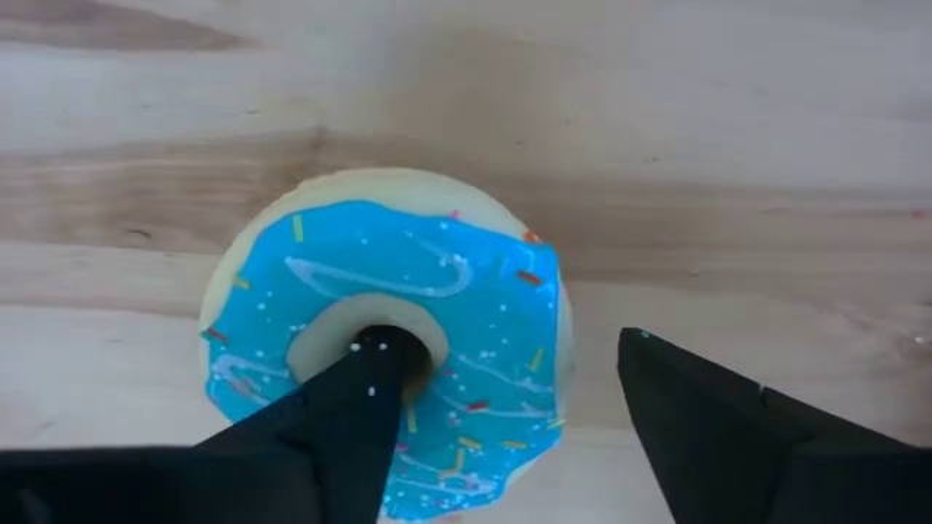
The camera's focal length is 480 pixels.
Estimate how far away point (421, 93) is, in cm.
10.6
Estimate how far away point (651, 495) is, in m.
0.140
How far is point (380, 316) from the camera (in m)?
0.091
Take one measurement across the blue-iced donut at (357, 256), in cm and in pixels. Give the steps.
Actual span ≈ 7.5 cm
Edge pixels: (241, 234), (559, 431)
Span in the image = √((559 − 241)² + (431 − 234)²) = 374 px
